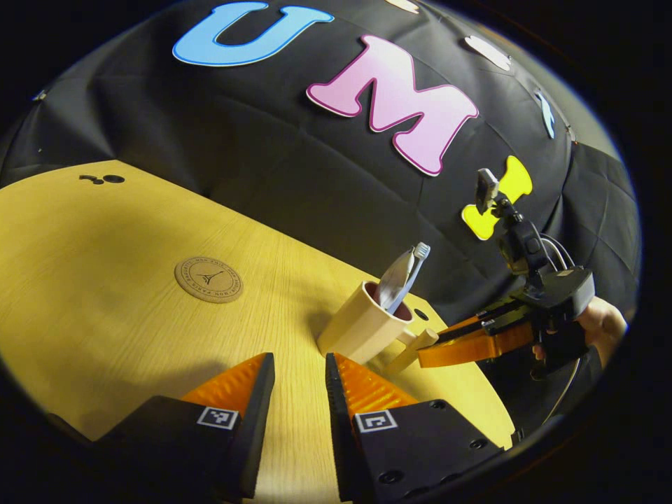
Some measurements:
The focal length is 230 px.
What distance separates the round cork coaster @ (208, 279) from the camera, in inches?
About 9.7 in.

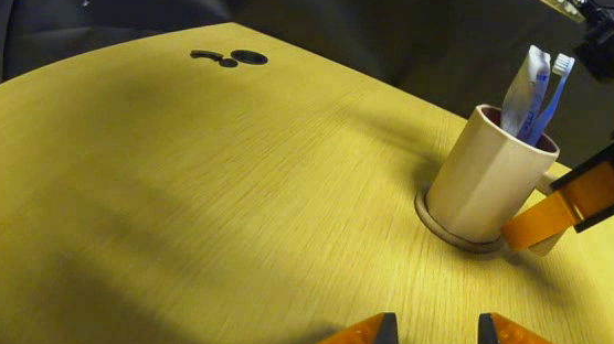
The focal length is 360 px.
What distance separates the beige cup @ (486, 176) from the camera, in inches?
About 8.8 in.

